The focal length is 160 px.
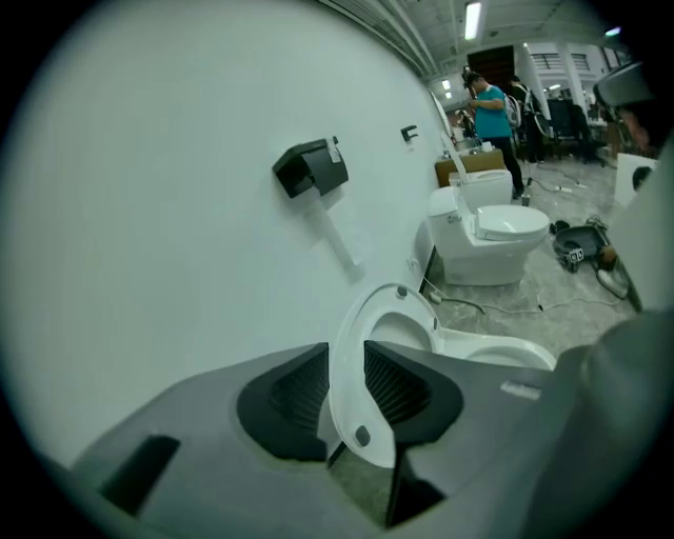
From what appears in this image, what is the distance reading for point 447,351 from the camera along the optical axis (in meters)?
0.420

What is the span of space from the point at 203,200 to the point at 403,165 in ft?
3.603

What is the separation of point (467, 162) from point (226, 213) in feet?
7.268

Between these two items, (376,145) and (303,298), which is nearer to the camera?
(303,298)

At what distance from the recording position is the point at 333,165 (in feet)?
1.247

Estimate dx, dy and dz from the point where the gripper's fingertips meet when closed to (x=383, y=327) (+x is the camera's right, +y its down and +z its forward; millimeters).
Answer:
(74, 57, 170)

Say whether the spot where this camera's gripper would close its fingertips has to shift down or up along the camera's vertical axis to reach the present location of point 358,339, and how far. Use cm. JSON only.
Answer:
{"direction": "down", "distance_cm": 4.9}

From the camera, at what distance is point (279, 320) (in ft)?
1.321

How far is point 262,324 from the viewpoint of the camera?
0.372 metres

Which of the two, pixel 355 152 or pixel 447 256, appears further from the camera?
pixel 447 256

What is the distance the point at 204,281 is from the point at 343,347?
1.045 feet

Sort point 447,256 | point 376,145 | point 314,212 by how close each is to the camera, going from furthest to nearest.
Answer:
point 447,256, point 376,145, point 314,212

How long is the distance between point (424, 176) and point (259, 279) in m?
1.548

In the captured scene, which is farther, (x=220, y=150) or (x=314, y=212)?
(x=314, y=212)

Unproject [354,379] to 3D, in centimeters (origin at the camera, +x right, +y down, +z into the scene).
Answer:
(1.9, 15.0, 18.8)

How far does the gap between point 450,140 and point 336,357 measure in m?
2.052

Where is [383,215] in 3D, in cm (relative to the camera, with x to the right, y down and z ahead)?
(21.2, -25.9, 73.0)

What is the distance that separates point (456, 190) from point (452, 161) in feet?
3.508

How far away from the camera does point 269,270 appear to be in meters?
0.382

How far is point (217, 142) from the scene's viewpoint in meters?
0.264

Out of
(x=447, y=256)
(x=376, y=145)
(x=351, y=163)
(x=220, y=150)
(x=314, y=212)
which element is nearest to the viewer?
(x=220, y=150)

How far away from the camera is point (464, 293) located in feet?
3.037

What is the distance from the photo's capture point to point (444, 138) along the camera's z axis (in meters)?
1.108

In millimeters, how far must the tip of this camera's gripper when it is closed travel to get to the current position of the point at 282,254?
349

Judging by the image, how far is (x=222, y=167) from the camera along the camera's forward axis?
28.5 cm

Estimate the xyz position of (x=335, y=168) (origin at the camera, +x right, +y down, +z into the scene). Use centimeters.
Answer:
(-1.2, -26.9, 38.7)

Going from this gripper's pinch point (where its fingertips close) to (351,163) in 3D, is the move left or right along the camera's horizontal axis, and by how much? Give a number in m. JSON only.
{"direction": "right", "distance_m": 0.037}
